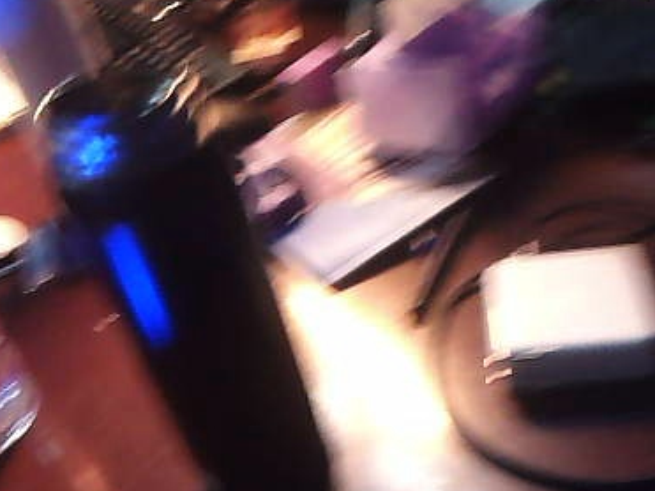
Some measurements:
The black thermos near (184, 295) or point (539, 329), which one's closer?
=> the black thermos near (184, 295)
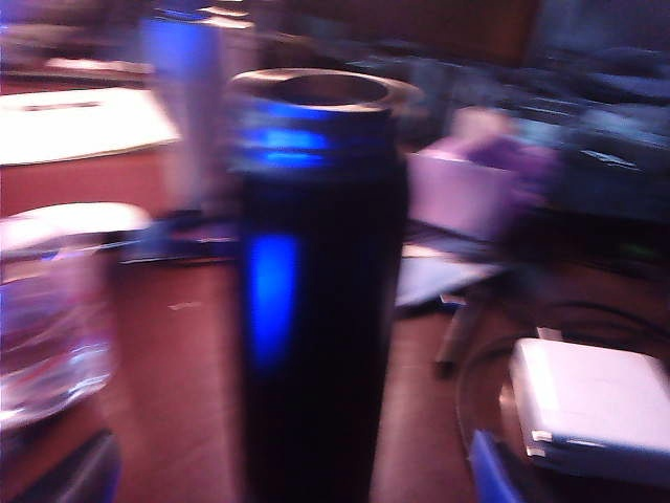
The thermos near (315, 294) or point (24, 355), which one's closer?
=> the thermos near (315, 294)
